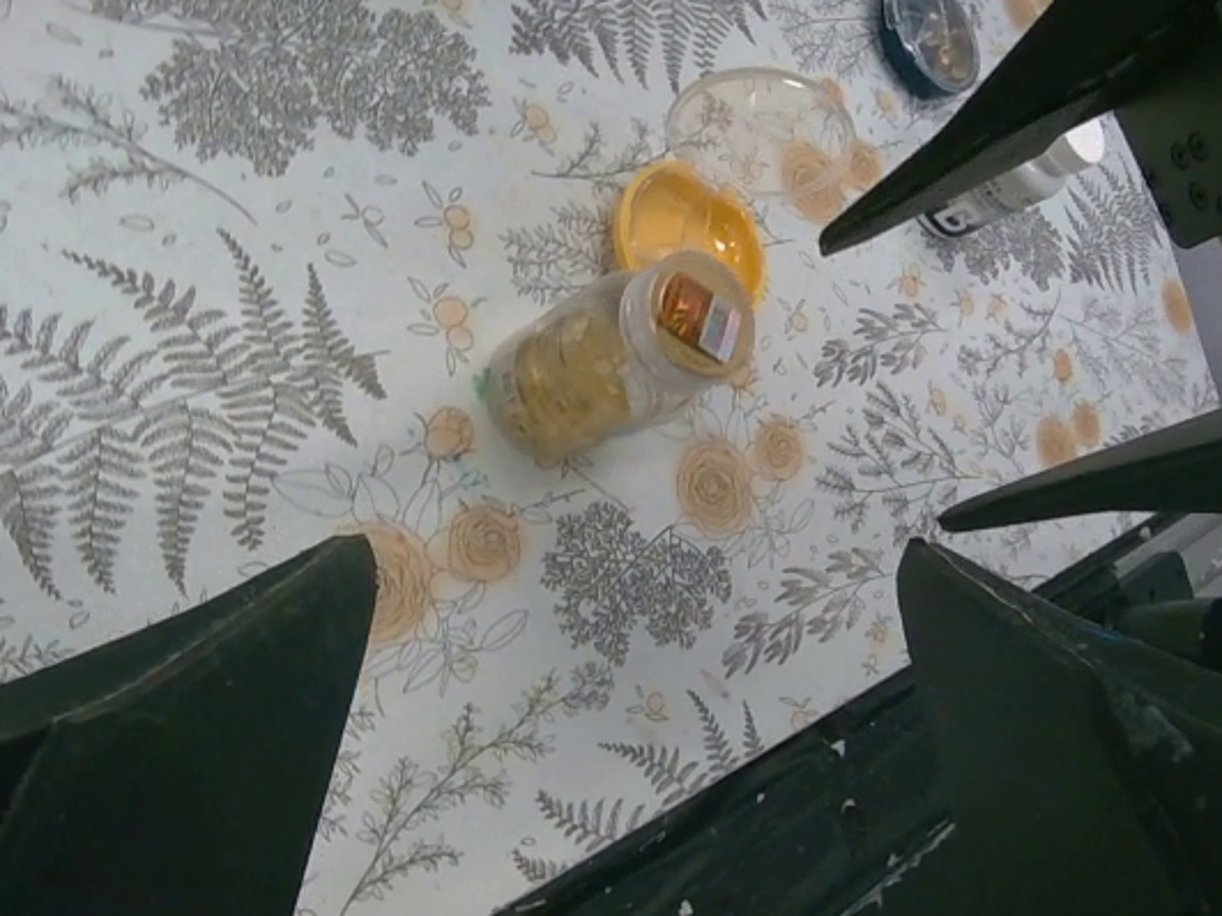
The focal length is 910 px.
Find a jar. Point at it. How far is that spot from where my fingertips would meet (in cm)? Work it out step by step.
Where the fingertips would meet: at (636, 564), depth ≈ 14.9 cm
Jar: at (617, 362), depth ≈ 25.8 cm
Ahead = object depth - fingertip depth = 25.8 - 14.9 = 10.9 cm
Right of the fingertips ≈ -0.6 cm
Down from the fingertips ≈ -4.4 cm
Total distance = sqrt(ahead^2 + right^2 + down^2) = sqrt(10.9^2 + (-0.6)^2 + (-4.4)^2) = 11.8 cm
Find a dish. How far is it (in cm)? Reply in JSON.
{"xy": [686, 226], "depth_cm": 37.8}
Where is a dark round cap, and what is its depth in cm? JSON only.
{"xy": [933, 33], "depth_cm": 50.4}
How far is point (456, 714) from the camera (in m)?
0.294
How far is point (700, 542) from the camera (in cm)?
36.3
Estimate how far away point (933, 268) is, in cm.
48.7
